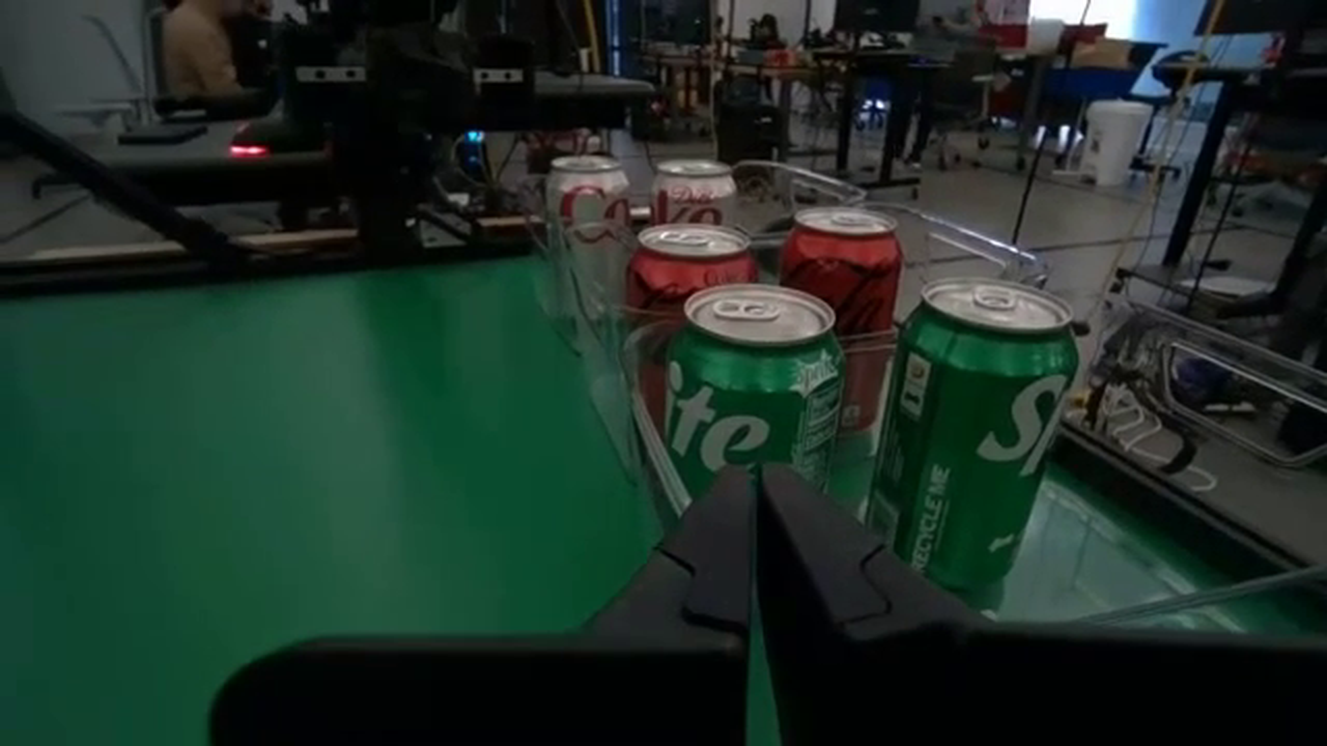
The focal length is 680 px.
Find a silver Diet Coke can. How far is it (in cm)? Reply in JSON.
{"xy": [693, 183], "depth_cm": 48.6}
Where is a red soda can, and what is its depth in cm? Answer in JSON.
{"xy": [693, 257], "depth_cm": 31.0}
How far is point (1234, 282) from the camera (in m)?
3.227
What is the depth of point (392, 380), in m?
0.458
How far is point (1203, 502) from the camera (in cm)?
33.0
